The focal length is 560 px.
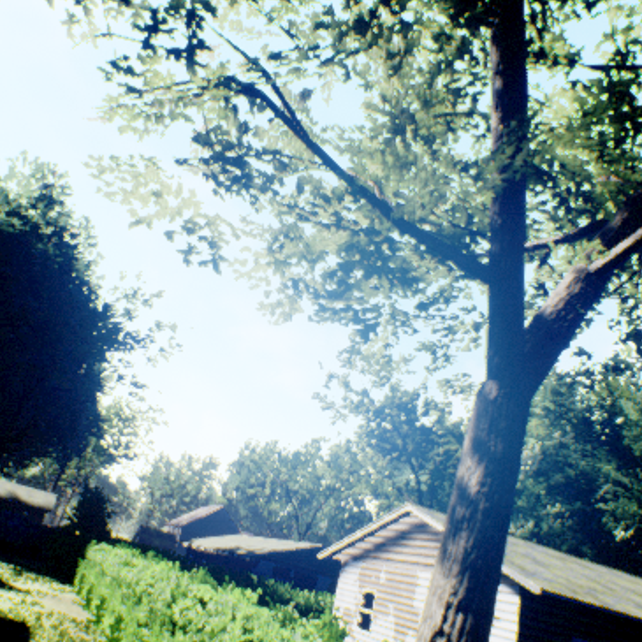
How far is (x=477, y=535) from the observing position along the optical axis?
4368 mm

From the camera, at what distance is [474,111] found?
8.26m

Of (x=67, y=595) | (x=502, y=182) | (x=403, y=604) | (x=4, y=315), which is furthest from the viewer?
(x=4, y=315)

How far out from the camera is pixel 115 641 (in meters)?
14.5

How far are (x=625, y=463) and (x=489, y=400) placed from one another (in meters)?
72.6

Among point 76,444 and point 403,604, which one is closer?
point 403,604

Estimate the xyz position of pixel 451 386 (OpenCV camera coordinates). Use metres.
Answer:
(10.44, 5.34, 46.09)

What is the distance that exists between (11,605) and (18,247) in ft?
119

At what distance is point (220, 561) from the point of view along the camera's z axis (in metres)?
47.9

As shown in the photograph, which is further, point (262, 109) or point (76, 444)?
point (76, 444)

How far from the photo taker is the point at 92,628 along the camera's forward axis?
16.7 meters

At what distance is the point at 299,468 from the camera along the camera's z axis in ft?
232

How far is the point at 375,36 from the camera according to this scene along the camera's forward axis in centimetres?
327

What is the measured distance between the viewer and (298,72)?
153 inches

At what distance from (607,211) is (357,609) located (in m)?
22.2

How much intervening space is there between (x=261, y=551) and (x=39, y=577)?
18.8 m

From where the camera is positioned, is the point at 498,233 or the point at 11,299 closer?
the point at 498,233

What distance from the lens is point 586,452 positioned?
6832cm

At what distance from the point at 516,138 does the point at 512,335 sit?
1.60m

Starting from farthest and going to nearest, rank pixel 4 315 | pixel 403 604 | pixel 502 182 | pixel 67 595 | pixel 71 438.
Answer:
pixel 71 438, pixel 4 315, pixel 67 595, pixel 403 604, pixel 502 182

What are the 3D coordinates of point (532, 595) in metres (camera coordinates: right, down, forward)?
(5.96, 7.80, 16.05)

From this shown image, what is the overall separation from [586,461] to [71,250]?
2508 inches

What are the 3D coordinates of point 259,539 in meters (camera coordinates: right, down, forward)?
(-6.00, 21.12, 53.30)
